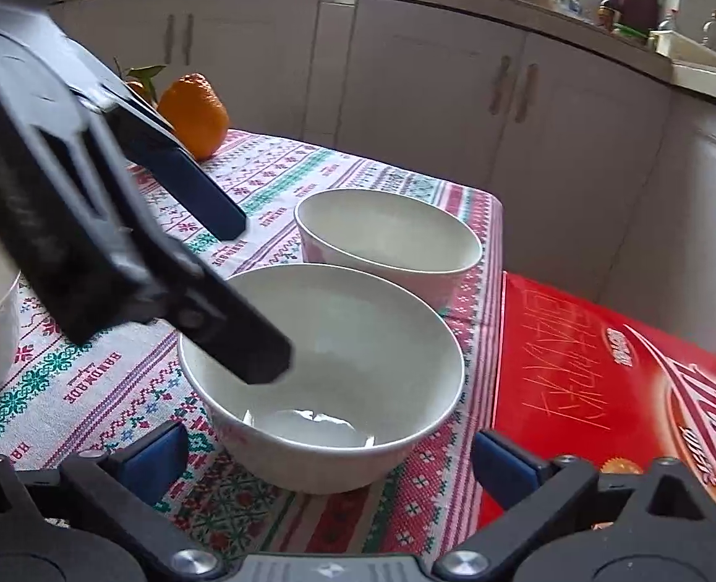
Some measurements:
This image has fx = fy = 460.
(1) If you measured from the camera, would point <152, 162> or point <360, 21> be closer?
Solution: Point <152, 162>, by the look of it.
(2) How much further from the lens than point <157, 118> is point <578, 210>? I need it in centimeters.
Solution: Point <578, 210> is 83.7 centimeters farther back.
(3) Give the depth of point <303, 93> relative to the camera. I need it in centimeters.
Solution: Around 104.8 centimeters.
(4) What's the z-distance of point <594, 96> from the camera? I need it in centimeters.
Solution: Point <594, 96> sits about 87.9 centimeters away.
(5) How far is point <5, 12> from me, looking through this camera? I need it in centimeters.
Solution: 8.7 centimeters, roughly.
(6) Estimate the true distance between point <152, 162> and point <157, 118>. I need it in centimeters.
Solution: Close to 2.7 centimeters.
